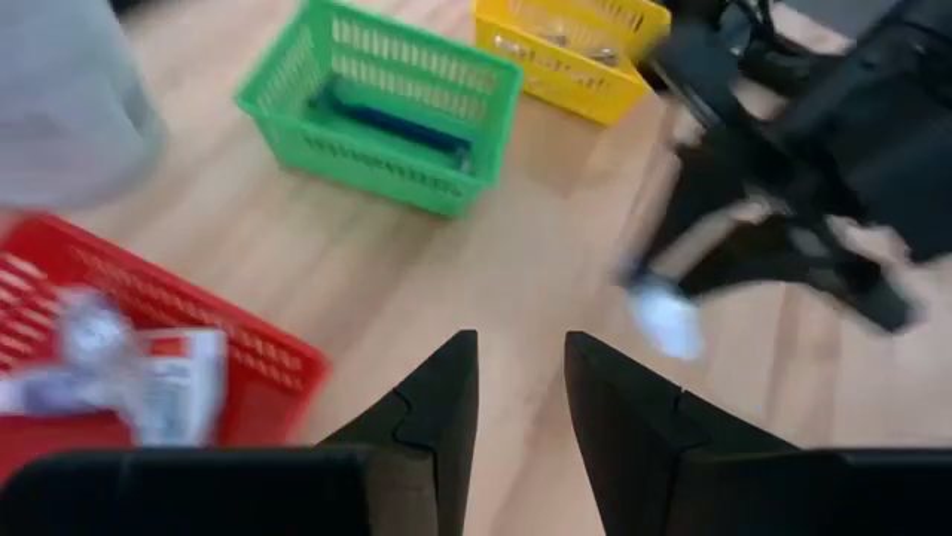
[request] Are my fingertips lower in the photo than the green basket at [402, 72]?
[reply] yes
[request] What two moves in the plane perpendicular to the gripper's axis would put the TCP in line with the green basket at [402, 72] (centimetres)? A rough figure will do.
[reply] left by 7 cm / up by 7 cm
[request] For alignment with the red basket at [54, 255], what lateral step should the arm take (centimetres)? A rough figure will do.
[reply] left by 20 cm
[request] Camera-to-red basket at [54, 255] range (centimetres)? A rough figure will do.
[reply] 22 cm
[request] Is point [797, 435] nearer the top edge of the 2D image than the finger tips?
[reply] no
